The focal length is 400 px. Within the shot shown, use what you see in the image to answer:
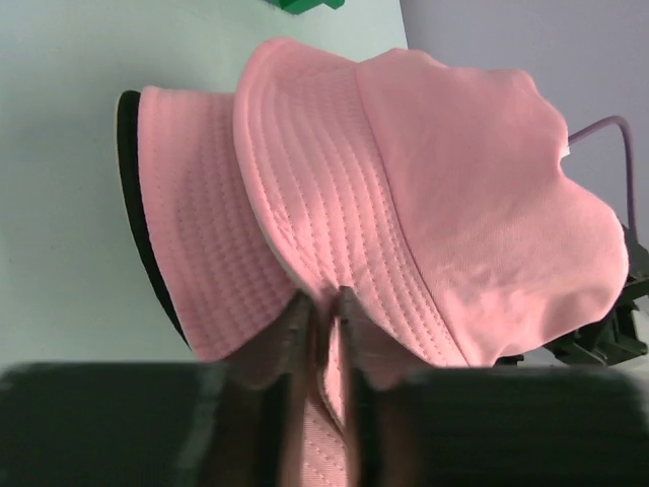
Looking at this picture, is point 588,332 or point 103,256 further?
point 588,332

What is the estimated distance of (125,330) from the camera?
259 mm

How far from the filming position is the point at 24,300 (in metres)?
0.215

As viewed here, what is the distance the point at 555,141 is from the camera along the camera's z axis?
0.174 metres

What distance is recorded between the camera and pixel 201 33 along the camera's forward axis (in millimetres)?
347

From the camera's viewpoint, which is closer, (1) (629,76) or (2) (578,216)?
(2) (578,216)

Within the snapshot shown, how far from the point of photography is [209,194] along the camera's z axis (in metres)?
0.157

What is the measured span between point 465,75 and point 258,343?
16.3 centimetres

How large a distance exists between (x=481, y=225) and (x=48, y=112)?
0.256m

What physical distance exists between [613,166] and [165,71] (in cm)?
75.6

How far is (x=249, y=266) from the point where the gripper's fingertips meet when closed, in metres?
0.029

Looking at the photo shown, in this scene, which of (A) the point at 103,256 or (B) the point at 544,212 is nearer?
(B) the point at 544,212

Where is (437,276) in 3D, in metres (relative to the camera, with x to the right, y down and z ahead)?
(0.047, 0.014, 0.166)

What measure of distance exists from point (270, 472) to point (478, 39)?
35.86 inches

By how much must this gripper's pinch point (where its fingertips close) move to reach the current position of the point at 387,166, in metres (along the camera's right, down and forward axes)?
(0.028, -0.050, 0.022)

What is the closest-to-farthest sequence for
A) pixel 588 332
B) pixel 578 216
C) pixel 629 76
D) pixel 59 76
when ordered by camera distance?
pixel 578 216
pixel 59 76
pixel 588 332
pixel 629 76

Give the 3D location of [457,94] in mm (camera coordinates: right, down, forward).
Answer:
(61, -68, 182)

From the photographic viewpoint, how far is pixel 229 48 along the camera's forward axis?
1.227 feet

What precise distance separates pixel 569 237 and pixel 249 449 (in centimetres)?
17.5

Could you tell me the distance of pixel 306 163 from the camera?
156mm

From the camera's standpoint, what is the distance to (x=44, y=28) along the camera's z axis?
0.795 ft

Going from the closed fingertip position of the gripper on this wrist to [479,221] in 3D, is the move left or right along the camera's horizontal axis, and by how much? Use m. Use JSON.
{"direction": "right", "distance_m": 0.068}

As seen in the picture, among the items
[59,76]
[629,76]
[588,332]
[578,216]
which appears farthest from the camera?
[629,76]

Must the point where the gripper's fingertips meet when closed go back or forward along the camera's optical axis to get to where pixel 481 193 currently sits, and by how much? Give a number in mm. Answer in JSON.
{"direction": "forward", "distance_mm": 23}

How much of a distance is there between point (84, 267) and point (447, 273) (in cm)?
21.5

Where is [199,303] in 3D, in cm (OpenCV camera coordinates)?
(-4.7, 2.3, 14.8)

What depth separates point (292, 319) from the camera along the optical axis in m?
0.106
